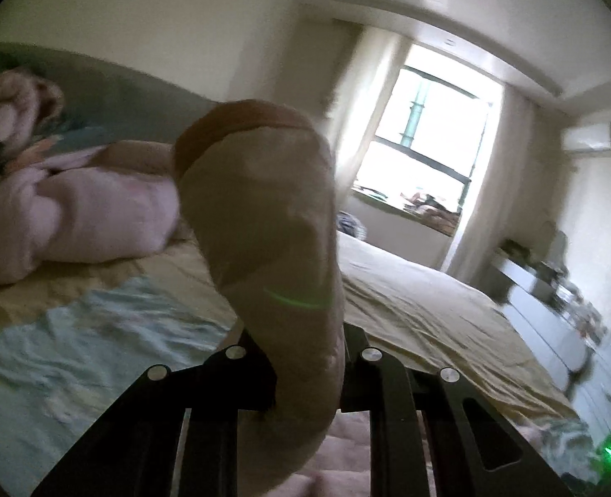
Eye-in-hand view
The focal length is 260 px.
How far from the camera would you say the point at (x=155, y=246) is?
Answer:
The distance from the camera to the point at (x=155, y=246) is 60.1cm.
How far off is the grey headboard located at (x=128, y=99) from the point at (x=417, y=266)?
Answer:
The real-world distance between the point at (x=417, y=266) and the grey headboard located at (x=128, y=99) is approximately 183.5cm.
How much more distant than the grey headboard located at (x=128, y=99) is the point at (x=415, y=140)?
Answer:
Taking the grey headboard located at (x=128, y=99) as the reference, the point at (x=415, y=140) is farther away by 197.6cm.
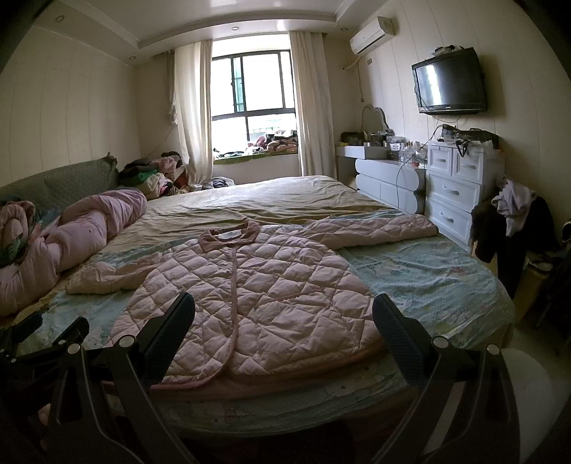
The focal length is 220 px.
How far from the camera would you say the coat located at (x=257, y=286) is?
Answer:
The distance from the camera to the coat located at (x=257, y=286) is 47.3cm.
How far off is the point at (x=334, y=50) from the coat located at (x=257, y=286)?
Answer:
The real-world distance between the coat located at (x=257, y=286) and the point at (x=334, y=50) is approximately 353.0cm.
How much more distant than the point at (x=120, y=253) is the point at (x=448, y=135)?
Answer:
Taking the point at (x=120, y=253) as the reference, the point at (x=448, y=135) is farther away by 36.1cm.
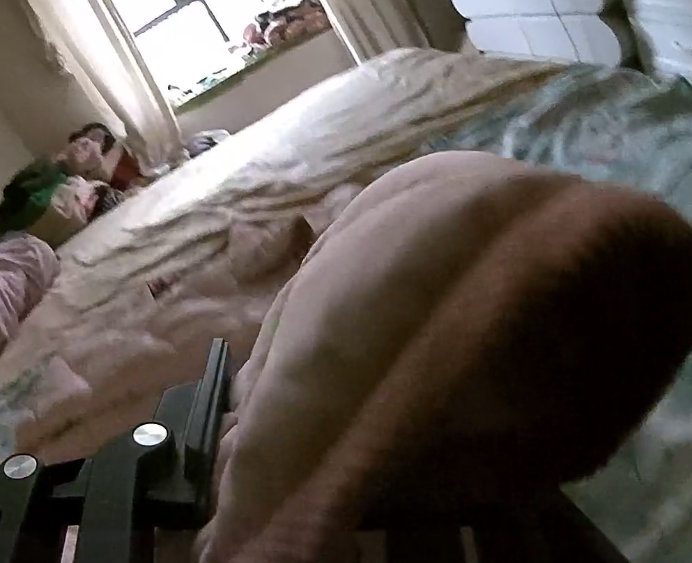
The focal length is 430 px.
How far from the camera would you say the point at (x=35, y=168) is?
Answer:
The distance from the camera to the point at (x=35, y=168) is 174.5cm.
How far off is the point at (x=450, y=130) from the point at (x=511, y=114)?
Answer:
The real-world distance between the point at (x=511, y=114) and the point at (x=450, y=130) is approximately 11.0cm.
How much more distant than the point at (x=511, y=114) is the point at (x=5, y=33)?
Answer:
Taking the point at (x=511, y=114) as the reference, the point at (x=5, y=33) is farther away by 134.7cm.
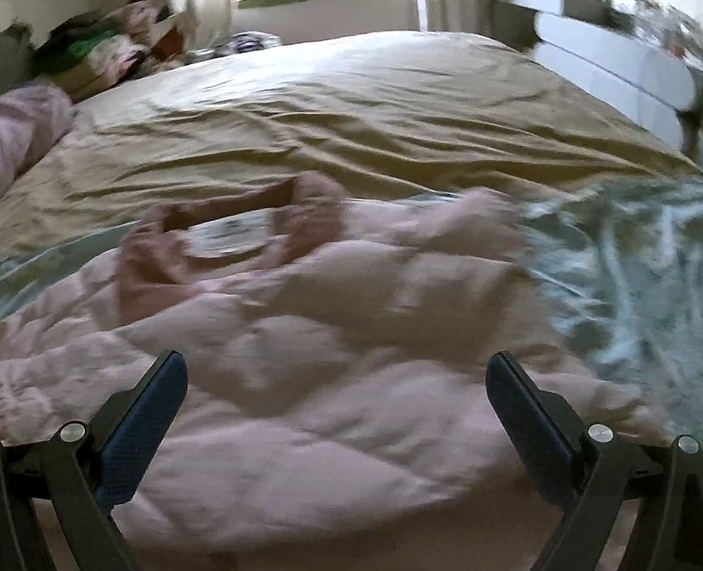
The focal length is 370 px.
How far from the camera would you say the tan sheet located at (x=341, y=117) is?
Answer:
The distance from the camera to the tan sheet located at (x=341, y=117) is 53.6cm.
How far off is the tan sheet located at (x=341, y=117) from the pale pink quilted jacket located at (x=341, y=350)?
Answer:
The real-world distance between the pale pink quilted jacket located at (x=341, y=350) and the tan sheet located at (x=341, y=117) is approximately 44.3cm.
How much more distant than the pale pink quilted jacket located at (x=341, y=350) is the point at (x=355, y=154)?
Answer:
Taking the pale pink quilted jacket located at (x=341, y=350) as the reference, the point at (x=355, y=154) is farther away by 24.2cm.
